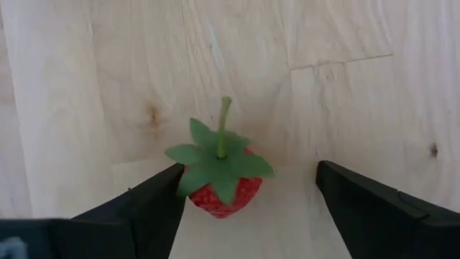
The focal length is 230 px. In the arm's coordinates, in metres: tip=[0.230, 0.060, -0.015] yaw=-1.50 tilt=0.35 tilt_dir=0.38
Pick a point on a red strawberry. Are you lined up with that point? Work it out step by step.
Red strawberry: pixel (221, 180)
Where the gripper would land: (253, 170)
Gap right in the picture ≈ -0.012 m
Gap up in the picture ≈ 0.000 m
Picture right, in the arm's axes = (cos(yaw), sin(yaw)) = (cos(-1.50), sin(-1.50)) = (0.071, -0.997)
Picture up, in the arm's axes = (-sin(yaw), cos(yaw)) = (0.997, 0.071)
Move = gap right × picture right + gap up × picture up = -0.012 × (0.071, -0.997) + 0.000 × (0.997, 0.071) = (-0.001, 0.012) m
Goal = tip + move = (0.230, 0.060) + (-0.001, 0.012) = (0.229, 0.072) m
Distance to move = √((-0.001)² + 0.012²) = 0.012 m
Lined up (within 0.02 m)? 0.012 < 0.02, so yes
